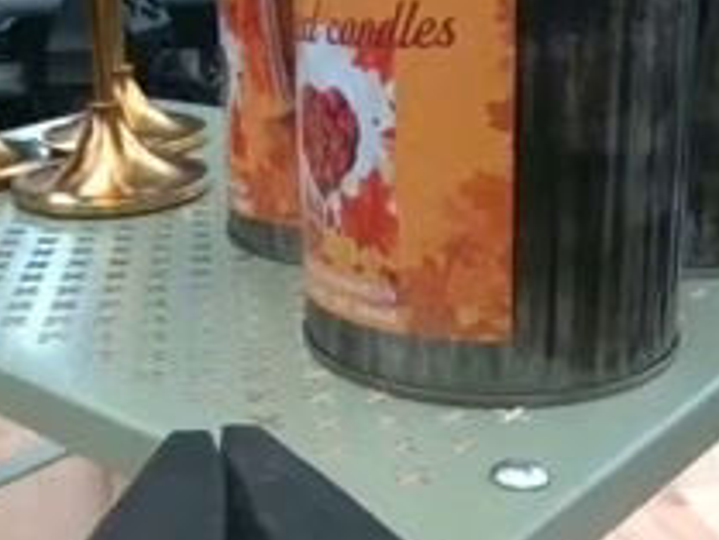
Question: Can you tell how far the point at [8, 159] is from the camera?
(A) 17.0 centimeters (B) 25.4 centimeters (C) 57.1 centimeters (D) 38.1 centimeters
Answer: D

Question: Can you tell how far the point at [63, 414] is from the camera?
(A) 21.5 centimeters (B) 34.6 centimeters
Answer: A

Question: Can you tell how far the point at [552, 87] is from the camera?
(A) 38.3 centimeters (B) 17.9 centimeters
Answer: B

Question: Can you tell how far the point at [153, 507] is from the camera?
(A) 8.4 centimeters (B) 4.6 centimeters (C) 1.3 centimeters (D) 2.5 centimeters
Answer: A

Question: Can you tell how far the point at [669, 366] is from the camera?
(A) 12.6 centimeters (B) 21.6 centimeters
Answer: B

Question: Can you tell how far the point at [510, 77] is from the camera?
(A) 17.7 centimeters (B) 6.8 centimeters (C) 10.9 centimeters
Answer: A

